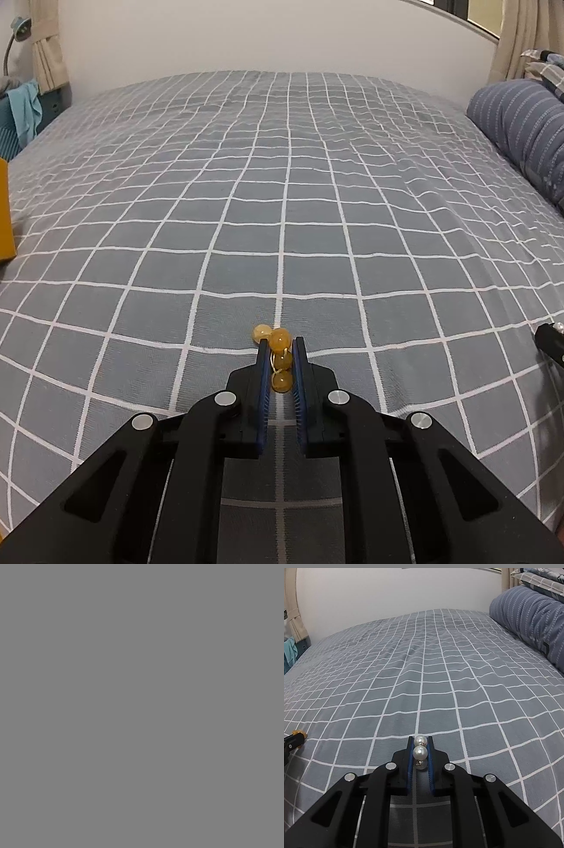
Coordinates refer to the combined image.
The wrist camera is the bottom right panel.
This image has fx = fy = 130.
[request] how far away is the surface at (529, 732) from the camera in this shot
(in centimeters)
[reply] It's roughly 12.1 cm from the lens.
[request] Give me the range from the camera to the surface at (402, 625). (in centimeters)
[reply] That's 59.2 cm.
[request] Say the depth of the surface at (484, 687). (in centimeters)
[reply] Somewhere near 19.8 cm.
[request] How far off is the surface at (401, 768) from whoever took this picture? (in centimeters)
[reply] Close to 7.3 cm.
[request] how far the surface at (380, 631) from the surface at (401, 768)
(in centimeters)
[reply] Somewhere around 72.8 cm.
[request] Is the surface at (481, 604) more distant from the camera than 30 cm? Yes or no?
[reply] Yes.
